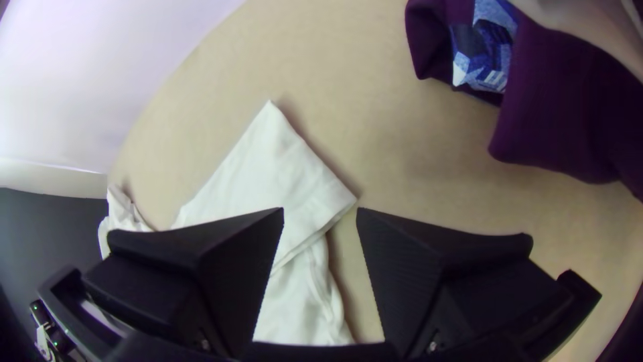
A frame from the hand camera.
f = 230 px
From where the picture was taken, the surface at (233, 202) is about 0.200m away.
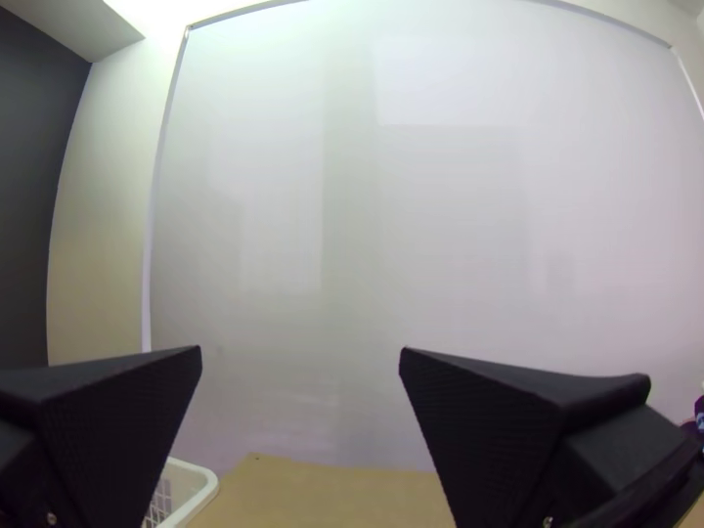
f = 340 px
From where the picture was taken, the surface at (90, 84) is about 0.915m away.
